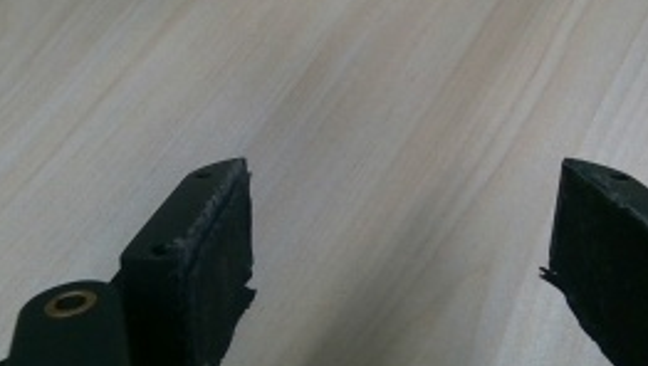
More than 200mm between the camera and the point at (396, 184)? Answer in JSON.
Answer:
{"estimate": false}
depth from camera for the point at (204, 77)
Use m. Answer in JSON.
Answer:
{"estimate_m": 0.167}
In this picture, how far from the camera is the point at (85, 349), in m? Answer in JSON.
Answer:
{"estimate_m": 0.062}
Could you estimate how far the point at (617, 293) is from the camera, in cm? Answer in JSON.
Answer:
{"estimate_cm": 8.0}
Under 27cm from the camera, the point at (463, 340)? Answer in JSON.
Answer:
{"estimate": true}
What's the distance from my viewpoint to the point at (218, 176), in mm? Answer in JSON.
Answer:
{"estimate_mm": 92}
